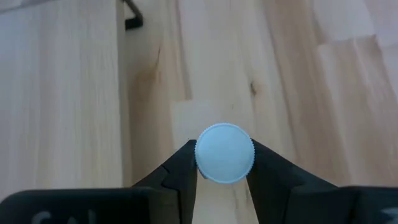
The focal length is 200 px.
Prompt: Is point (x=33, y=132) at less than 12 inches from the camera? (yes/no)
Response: Yes.

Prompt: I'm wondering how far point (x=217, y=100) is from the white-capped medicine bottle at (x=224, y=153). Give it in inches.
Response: About 3.5 inches.

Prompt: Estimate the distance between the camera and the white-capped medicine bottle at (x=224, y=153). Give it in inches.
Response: About 3.5 inches.

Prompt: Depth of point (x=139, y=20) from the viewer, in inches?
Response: About 7.6 inches.

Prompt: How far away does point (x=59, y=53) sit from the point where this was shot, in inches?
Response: About 6.0 inches.

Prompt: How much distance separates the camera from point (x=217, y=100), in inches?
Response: About 6.8 inches.

